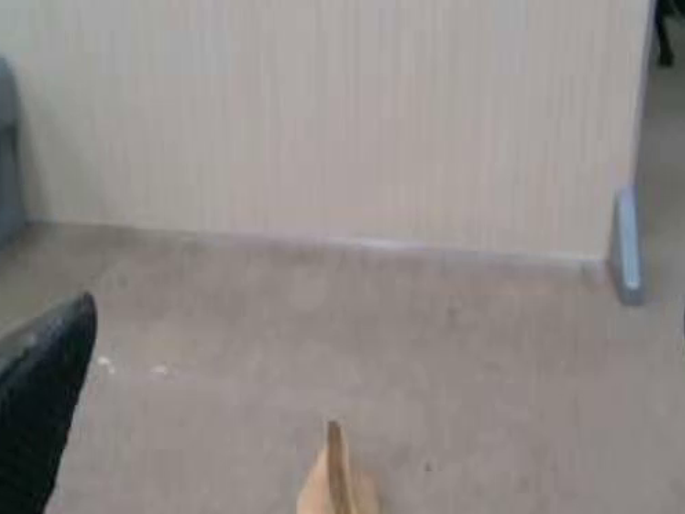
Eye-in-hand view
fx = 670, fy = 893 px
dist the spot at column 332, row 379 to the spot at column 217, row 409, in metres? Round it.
I get 0.17 m.
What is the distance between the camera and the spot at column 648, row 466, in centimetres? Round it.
That's 84 cm.
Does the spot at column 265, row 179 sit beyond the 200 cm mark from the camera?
No.
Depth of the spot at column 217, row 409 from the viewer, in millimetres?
Around 949 mm.
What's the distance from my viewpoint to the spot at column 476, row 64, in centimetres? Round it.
That's 123 cm.
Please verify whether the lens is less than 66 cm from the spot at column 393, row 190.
No.
